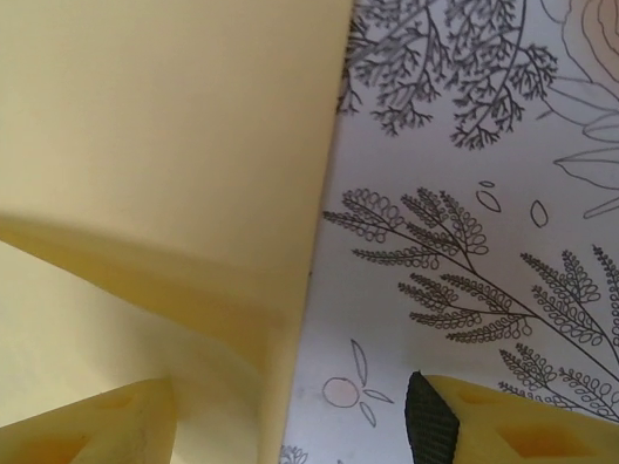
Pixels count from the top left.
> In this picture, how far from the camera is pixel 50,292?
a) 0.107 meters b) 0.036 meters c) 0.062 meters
a) 0.107 meters
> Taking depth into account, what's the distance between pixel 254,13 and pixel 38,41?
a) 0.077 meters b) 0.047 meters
b) 0.047 meters
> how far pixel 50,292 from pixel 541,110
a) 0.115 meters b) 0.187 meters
a) 0.115 meters
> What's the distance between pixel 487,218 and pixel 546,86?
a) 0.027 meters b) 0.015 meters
a) 0.027 meters
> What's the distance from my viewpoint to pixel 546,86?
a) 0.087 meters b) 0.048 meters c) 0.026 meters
a) 0.087 meters
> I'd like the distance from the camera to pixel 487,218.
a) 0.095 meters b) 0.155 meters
a) 0.095 meters
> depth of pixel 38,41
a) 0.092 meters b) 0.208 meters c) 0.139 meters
a) 0.092 meters
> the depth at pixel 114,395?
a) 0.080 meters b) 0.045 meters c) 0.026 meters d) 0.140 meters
a) 0.080 meters
